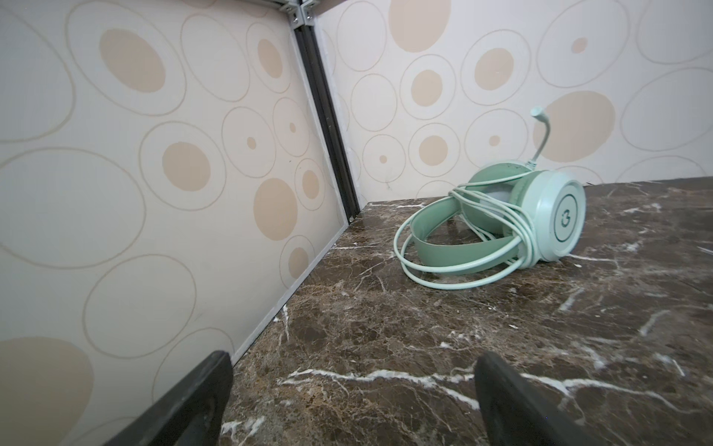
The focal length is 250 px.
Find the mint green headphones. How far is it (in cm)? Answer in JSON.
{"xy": [521, 206], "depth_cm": 27.6}
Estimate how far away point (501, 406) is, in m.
0.08
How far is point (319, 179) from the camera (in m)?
0.57
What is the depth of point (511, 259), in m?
0.30
